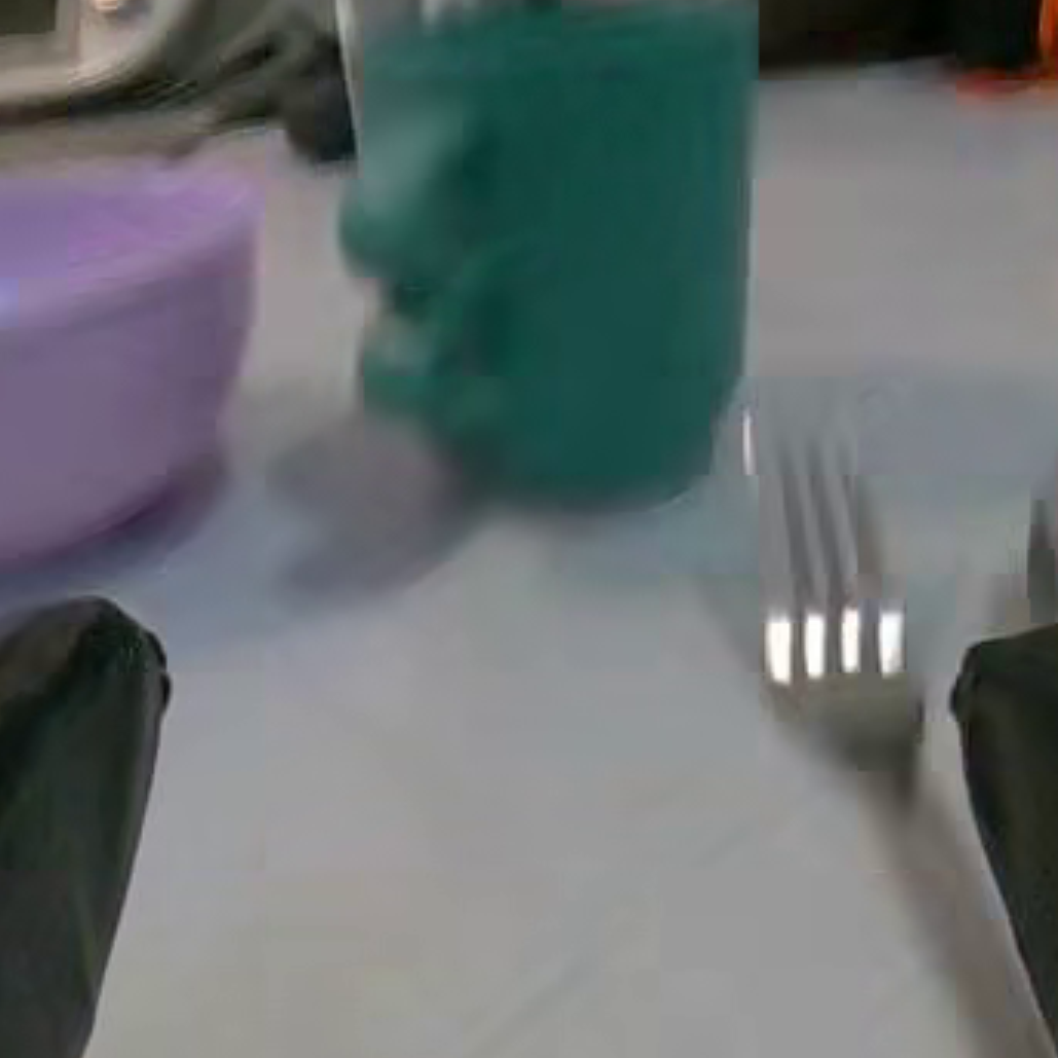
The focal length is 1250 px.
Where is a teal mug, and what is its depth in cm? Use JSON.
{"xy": [559, 239], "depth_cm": 21.5}
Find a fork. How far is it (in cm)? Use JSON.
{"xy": [828, 624], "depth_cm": 18.9}
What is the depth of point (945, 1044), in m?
0.14
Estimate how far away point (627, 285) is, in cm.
22.3
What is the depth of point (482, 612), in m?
0.23
